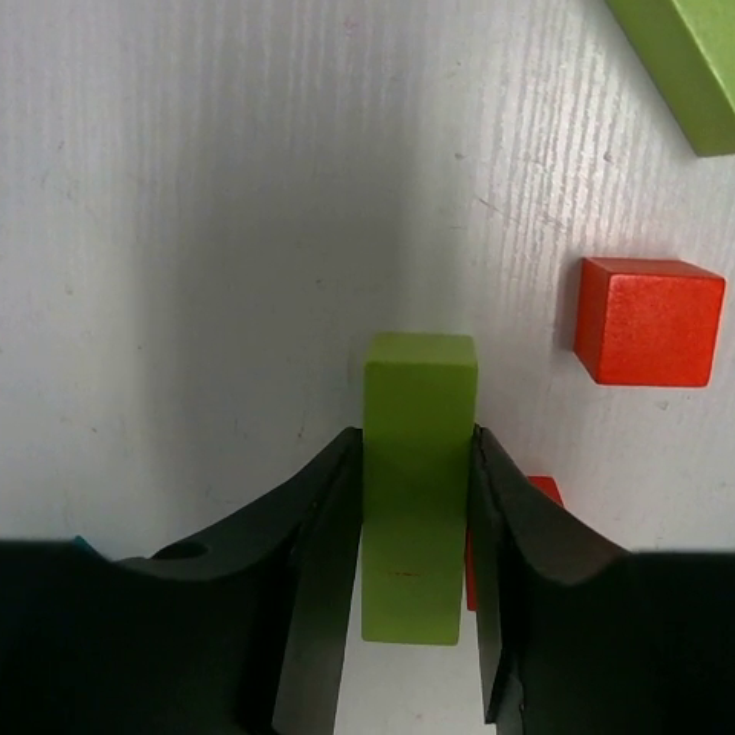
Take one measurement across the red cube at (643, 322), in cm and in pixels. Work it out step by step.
True size ≈ 3.3 cm
Edges: (575, 319), (719, 326)
Size in pixels = √((719 − 575)² + (326 − 319)²) = 144 px
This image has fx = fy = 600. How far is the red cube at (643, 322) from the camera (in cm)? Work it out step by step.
Distance = focal length × true size / size in pixels = 600 × 3.3 / 144 = 13.8 cm
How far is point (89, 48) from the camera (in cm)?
13.1
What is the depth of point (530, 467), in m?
0.16
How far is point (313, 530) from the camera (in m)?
0.09
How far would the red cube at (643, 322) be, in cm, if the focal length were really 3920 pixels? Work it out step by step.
Distance = focal length × true size / size in pixels = 3920 × 3.3 / 144 = 89.8 cm
